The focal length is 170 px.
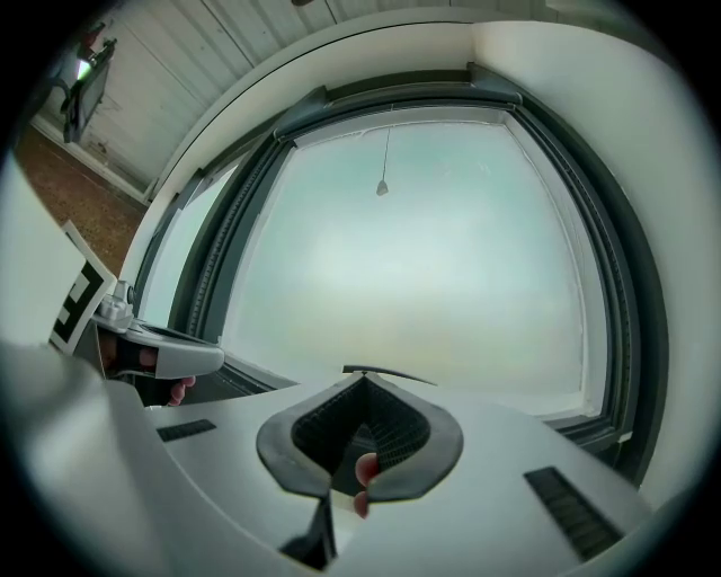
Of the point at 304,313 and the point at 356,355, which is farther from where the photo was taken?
the point at 304,313

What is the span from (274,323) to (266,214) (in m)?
0.344

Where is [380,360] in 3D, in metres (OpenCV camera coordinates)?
(0.024, 0.106, 0.243)

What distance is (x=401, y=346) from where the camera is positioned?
0.242 meters

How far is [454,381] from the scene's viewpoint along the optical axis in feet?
0.670

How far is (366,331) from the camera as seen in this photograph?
10.39 inches

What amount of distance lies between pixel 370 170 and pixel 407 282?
0.325m

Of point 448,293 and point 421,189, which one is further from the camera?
point 421,189

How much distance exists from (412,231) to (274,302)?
1.031 feet

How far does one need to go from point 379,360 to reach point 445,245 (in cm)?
21.9

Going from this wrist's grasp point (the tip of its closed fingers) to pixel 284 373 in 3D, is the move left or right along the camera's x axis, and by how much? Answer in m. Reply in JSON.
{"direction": "left", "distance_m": 0.139}

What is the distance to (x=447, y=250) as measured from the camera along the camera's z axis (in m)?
0.268

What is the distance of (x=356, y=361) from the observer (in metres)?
0.252

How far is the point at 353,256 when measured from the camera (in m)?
0.317

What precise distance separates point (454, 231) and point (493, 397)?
10.70 inches

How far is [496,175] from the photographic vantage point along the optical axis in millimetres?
283

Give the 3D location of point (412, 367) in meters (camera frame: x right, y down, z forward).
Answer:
(0.070, 0.113, 0.227)

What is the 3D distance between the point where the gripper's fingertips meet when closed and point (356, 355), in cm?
15.7

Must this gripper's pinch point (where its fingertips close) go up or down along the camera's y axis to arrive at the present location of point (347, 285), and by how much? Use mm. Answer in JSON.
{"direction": "up", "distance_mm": 59}

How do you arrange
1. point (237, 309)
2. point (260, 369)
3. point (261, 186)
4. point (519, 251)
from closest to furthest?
point (519, 251)
point (260, 369)
point (237, 309)
point (261, 186)

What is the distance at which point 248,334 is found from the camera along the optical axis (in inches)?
13.07

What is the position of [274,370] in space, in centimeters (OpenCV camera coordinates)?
(-17.1, 15.4, 28.4)

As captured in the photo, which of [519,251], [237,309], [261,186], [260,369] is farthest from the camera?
[261,186]

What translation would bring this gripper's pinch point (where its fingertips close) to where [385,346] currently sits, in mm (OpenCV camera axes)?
(40, 34, 141)

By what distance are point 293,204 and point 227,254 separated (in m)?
0.226

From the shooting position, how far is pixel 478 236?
25.9cm

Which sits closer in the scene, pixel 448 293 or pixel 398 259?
pixel 448 293
